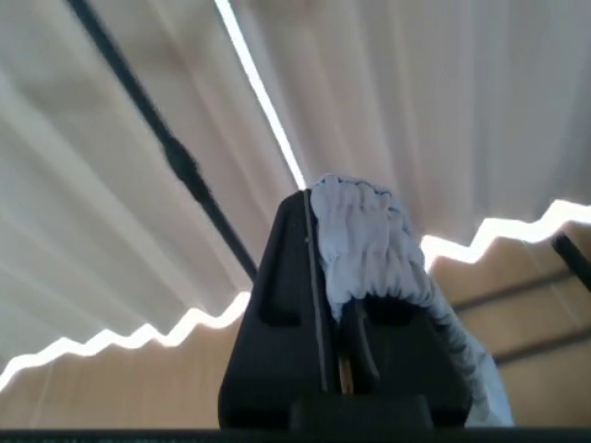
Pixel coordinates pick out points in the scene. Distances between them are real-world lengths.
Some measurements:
Give me the direct distance from the spot at column 528, row 41 to the spot at column 218, row 304. Roughly is fine. Spell it out. Answer: One hundred five centimetres
Camera-to-spot at column 308, row 59 range? Roughly is fine. Spell it out. Answer: Seventy-four centimetres
Compute the depth of the spot at column 340, row 46 in camera coordinates. Roughly is fine. Spell it out. Answer: Seventy-two centimetres
nearer the camera? the spot at column 281, row 74 or the spot at column 65, row 315 Answer: The spot at column 281, row 74
Please compute the straight-line distance between the spot at column 65, row 315 and the spot at column 435, row 188. Roughly is fine. Spell it out. Answer: One hundred sixteen centimetres
Between the spot at column 435, row 188 and the spot at column 218, row 304, how much farther out is the latter? Roughly is fine. Spell it out. Answer: Twenty-six centimetres
Compute the depth of the spot at column 528, row 41 in camera coordinates. Roughly is fine. Spell it out. Answer: Seventy-six centimetres
What's the 3D distance the spot at column 308, row 59 to the spot at column 281, row 74? Roughly is fine. Spell it out. Answer: Six centimetres
